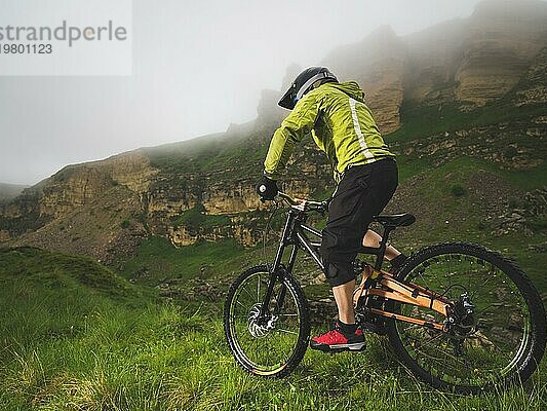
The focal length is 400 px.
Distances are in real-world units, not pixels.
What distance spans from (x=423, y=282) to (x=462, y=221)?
1984 inches

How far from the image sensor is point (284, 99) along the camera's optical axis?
5.09 metres

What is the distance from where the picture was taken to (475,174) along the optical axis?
59.2 m

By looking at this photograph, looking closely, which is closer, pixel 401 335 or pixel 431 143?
pixel 401 335

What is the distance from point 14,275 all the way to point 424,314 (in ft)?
60.8

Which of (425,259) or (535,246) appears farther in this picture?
(535,246)

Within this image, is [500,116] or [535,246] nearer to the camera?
[535,246]

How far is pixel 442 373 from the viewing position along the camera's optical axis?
3.70 meters

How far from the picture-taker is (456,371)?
143 inches

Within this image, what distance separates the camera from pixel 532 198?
1827 inches

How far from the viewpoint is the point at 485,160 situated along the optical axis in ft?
207

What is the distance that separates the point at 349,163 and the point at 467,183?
197ft

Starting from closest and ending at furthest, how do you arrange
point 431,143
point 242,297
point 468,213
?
point 242,297, point 468,213, point 431,143

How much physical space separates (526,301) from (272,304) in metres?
2.74

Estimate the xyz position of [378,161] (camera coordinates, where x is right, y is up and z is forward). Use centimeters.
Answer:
(105, 44, 399)

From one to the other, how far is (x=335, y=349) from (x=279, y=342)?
998 mm

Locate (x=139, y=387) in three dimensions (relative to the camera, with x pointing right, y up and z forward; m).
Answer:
(-1.26, -1.71, 3.82)

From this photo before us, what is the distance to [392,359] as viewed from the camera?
4.25 metres

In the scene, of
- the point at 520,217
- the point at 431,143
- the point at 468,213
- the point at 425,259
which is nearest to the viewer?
the point at 425,259

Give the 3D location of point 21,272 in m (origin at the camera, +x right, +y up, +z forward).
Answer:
(-11.44, -3.05, 18.65)

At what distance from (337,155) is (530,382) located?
2.70 meters

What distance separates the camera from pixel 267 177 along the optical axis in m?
4.40

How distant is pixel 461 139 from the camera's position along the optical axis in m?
73.2
